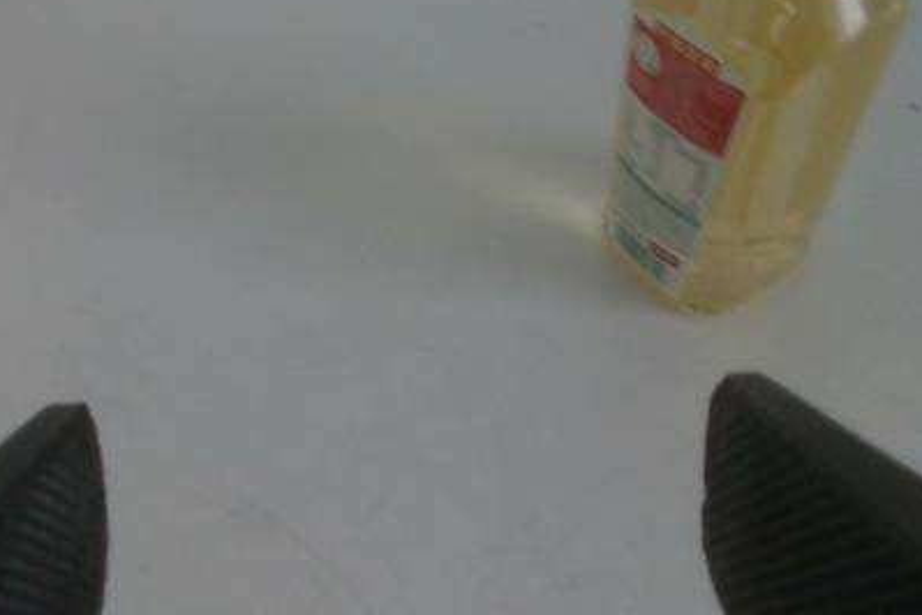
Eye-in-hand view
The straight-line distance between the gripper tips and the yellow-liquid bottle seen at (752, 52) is one hundred eighty millimetres.
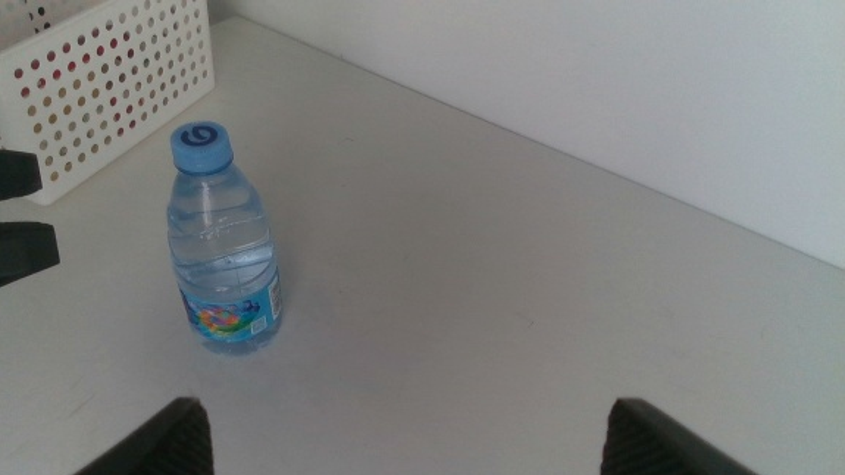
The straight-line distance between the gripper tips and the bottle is two hundred eighty-eight millimetres.
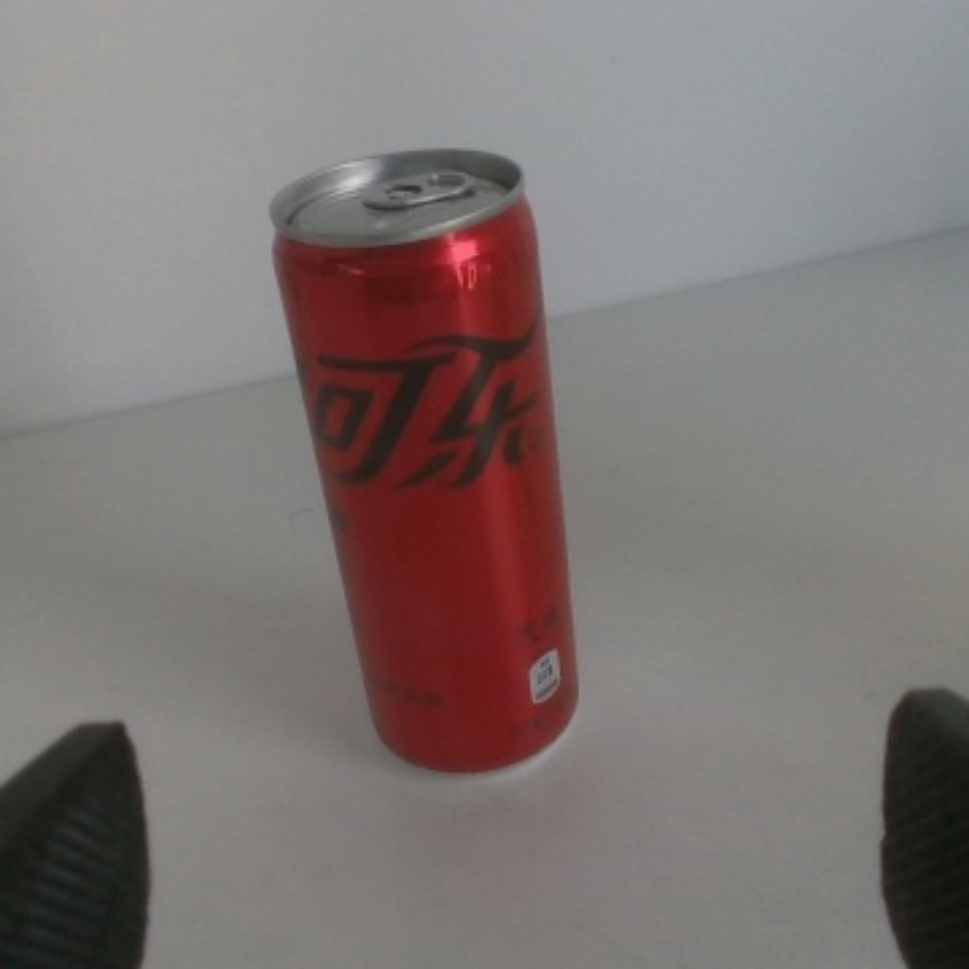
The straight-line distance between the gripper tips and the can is one hundred forty-three millimetres.
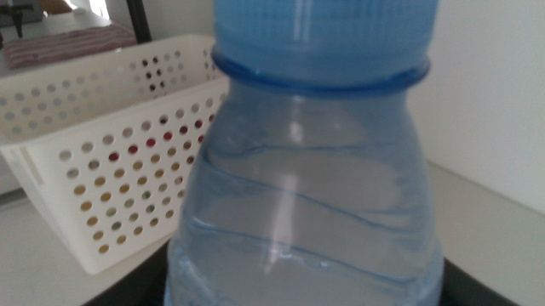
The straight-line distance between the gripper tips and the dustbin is two hundred twenty-eight millimetres.
